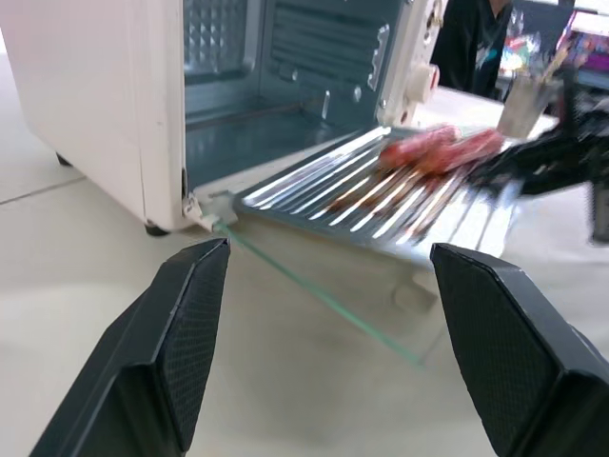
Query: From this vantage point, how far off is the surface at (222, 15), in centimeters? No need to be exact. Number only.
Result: 42
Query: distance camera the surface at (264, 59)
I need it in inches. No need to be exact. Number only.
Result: 19
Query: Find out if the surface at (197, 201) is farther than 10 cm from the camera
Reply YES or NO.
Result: YES
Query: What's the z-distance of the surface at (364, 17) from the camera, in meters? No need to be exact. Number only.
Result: 0.38
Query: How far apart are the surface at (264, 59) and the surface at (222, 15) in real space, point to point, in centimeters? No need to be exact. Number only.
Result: 7
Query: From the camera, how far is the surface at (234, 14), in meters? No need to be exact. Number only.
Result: 0.43
